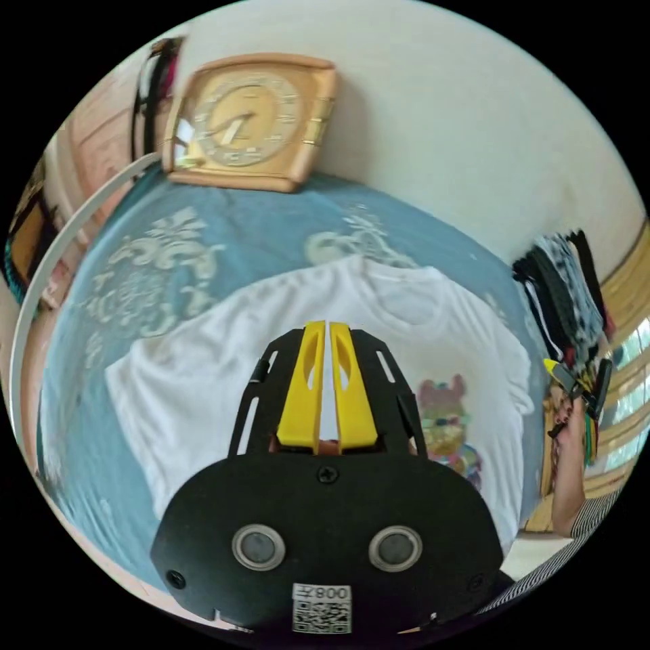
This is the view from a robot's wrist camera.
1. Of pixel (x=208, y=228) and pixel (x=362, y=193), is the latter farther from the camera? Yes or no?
Yes.
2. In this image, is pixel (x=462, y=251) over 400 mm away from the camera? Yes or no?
Yes.
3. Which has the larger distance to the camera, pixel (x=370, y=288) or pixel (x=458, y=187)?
pixel (x=458, y=187)
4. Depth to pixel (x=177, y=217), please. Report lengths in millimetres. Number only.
281
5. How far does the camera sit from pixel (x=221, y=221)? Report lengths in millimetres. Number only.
302
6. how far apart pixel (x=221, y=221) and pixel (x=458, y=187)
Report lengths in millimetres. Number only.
690
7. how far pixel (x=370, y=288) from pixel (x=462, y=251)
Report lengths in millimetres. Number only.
431
